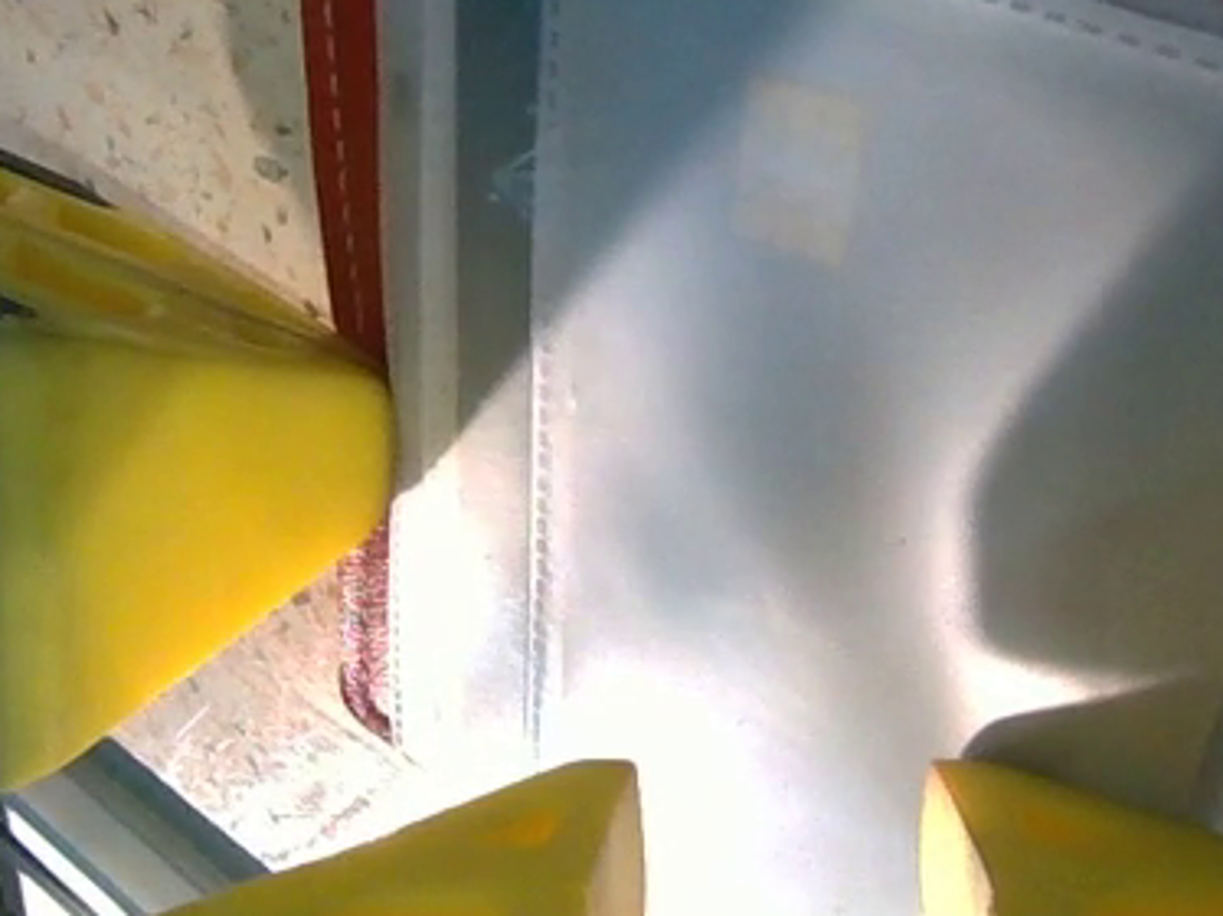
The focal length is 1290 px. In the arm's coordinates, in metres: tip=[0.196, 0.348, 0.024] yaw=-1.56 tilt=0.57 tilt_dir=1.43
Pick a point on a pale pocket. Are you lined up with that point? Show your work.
Pale pocket: at (959, 404)
Going straight down, the gripper lands at: (863, 736)
Gap right in the image ≈ 0.007 m
Gap up in the image ≈ 0.032 m
Image right, in the arm's axes = (cos(yaw), sin(yaw)) = (cos(-1.56), sin(-1.56)) = (0.011, -1.000)
Image up, in the arm's axes = (-sin(yaw), cos(yaw)) = (1.000, 0.011)
Move = gap right × image right + gap up × image up = 0.007 × (0.011, -1.000) + 0.032 × (1.000, 0.011) = (0.032, -0.007) m
Target = tip + move = (0.196, 0.348) + (0.032, -0.007) = (0.228, 0.341) m
Length of the move = √(0.032² + (-0.007)²) = 0.033 m
Lined up (within 0.02 m)? 0.033 ≥ 0.02, so no
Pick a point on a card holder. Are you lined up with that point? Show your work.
Card holder: at (325, 11)
Going straight down, the gripper lands at: (863, 736)
Gap right in the image ≈ -0.051 m
Gap up in the image ≈ 0.055 m
Image right, in the arm's axes = (cos(yaw), sin(yaw)) = (cos(-1.56), sin(-1.56)) = (0.011, -1.000)
Image up, in the arm's axes = (-sin(yaw), cos(yaw)) = (1.000, 0.011)
Move = gap right × image right + gap up × image up = -0.051 × (0.011, -1.000) + 0.055 × (1.000, 0.011) = (0.054, 0.052) m
Target = tip + move = (0.196, 0.348) + (0.054, 0.052) = (0.250, 0.400) m
Length of the move = √(0.054² + 0.052²) = 0.075 m
Lined up (within 0.02 m)? 0.075 ≥ 0.02, so no
